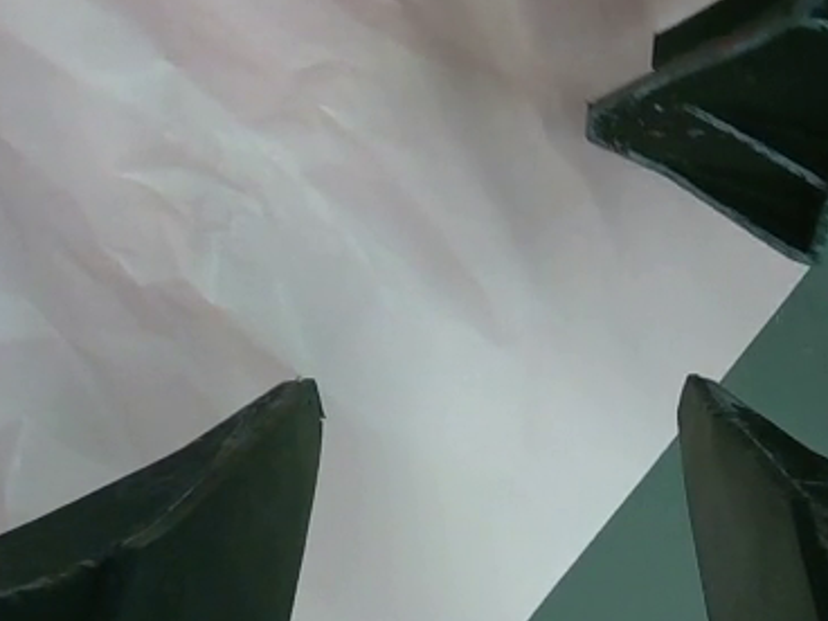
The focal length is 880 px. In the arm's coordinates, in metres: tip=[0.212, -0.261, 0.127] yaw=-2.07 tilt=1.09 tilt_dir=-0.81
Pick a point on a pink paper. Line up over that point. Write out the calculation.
Pink paper: pixel (181, 64)
Going straight down, the gripper lands at: (302, 403)
Gap right in the image ≈ -0.037 m
Gap up in the image ≈ 0.090 m
Image right, in the arm's axes = (cos(yaw), sin(yaw)) = (cos(-2.07), sin(-2.07)) = (-0.479, -0.878)
Image up, in the arm's axes = (-sin(yaw), cos(yaw)) = (0.878, -0.479)
Move = gap right × image right + gap up × image up = -0.037 × (-0.479, -0.878) + 0.090 × (0.878, -0.479) = (0.097, -0.011) m
New position = tip + move = (0.212, -0.261) + (0.097, -0.011) = (0.309, -0.272) m
Distance to move = √(0.097² + (-0.011)²) = 0.098 m
Lined up to begin with (within 0.02 m)? 0.098 ≥ 0.02, so no
